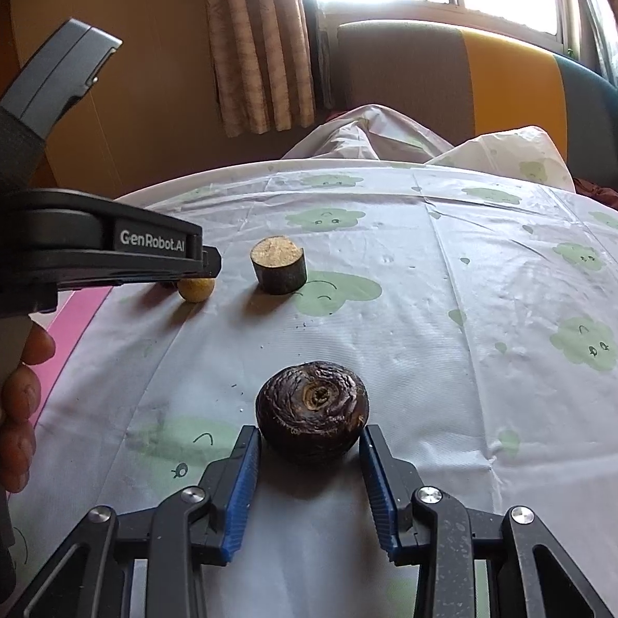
The width across the dark wrinkled round fruit works out to 4 cm.
